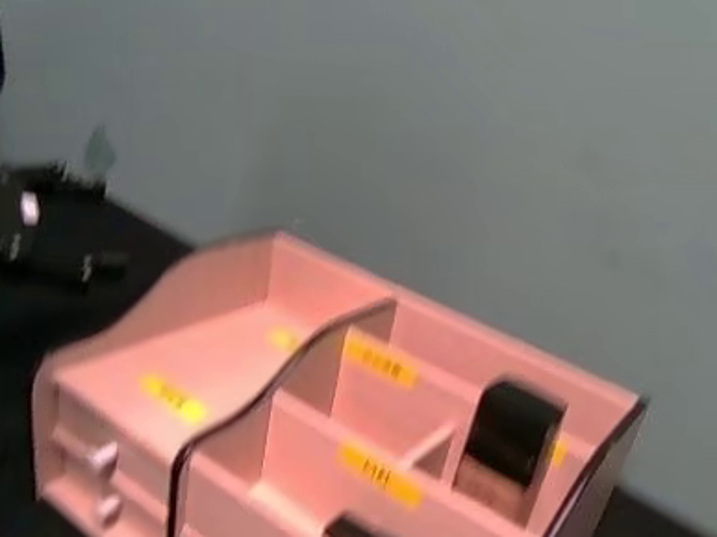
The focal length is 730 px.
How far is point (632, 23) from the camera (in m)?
0.494
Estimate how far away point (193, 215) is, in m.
0.823
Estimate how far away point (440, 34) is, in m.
0.582
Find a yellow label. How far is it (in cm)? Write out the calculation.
Location: (367, 467)
Edges: (341, 450), (419, 500)
Size in the image = sqrt((419 - 341)^2 + (500 - 450)^2) = 93 px
Actual size ≈ 4.7 cm
Distance = focal length * actual size / size in the image = 730 * 4.7 / 93 = 36.9 cm
